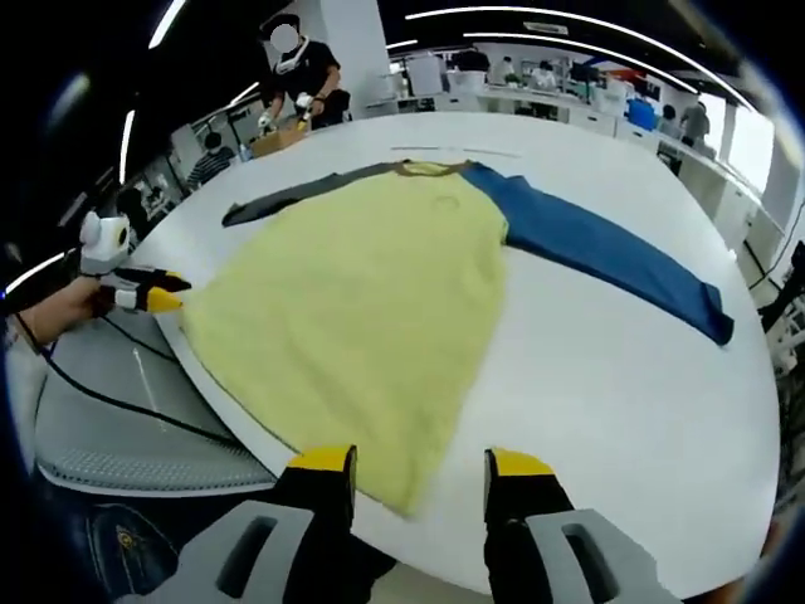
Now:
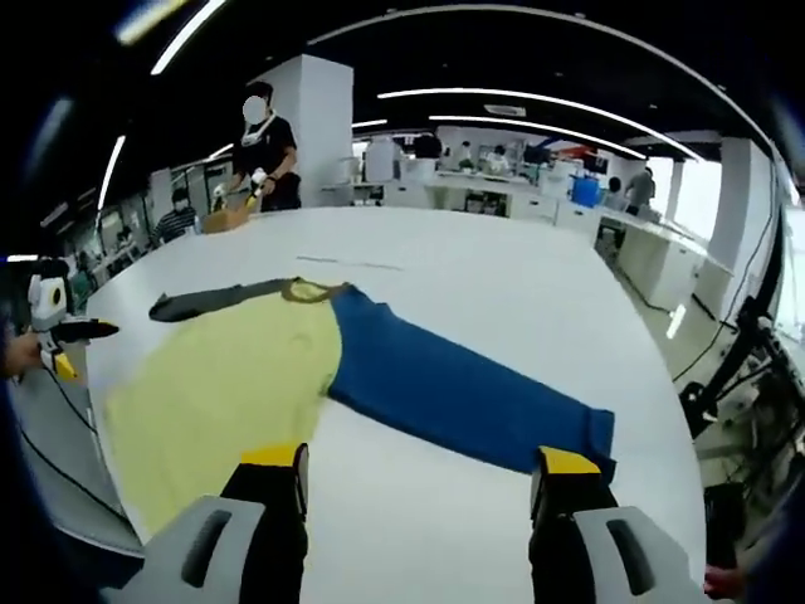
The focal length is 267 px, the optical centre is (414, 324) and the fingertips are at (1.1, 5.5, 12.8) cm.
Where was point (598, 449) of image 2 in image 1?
[717, 310]
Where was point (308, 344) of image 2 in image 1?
[456, 204]
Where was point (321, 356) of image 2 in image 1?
[479, 212]
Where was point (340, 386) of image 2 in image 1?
[520, 236]
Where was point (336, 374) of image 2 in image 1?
[508, 226]
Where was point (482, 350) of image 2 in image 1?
[615, 222]
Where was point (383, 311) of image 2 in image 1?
[517, 183]
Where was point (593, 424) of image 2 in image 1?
[709, 293]
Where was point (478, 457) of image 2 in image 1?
[648, 301]
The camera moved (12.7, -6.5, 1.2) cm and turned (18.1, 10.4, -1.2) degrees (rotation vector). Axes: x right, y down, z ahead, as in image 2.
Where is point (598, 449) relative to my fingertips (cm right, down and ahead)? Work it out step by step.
Same point in image 1: (717, 310)
Lens distortion: too large to triangulate
Depth ≈ 17.3 cm
Right of the camera ≈ 16.1 cm
Down from the camera ≈ 11.0 cm
Offset = (right, down, depth) - fingertips = (16.1, 11.0, 17.3) - (1.1, 5.5, 12.8) = (15.0, 5.5, 4.5) cm
If I closed now, would that point be between the fingertips? no
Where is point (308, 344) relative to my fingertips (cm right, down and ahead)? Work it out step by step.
Same point in image 1: (456, 204)
Lens distortion: too large to triangulate
Depth ≈ 30.8 cm
Right of the camera ≈ -12.9 cm
Down from the camera ≈ 2.4 cm
Offset = (right, down, depth) - fingertips = (-12.9, 2.4, 30.8) - (1.1, 5.5, 12.8) = (-14.0, -3.1, 18.0) cm
If I closed now, would that point be between the fingertips? no
